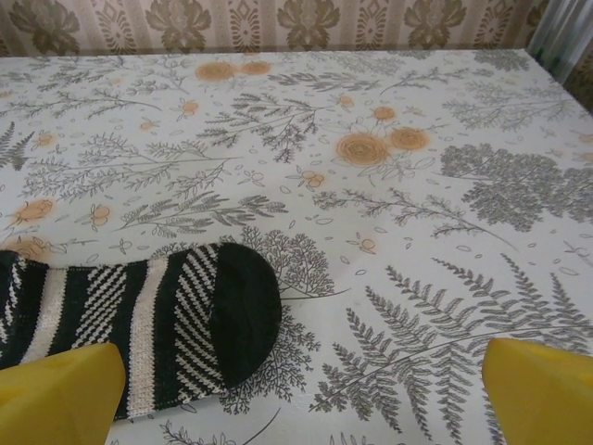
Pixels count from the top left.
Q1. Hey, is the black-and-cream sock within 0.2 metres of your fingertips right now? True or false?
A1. true

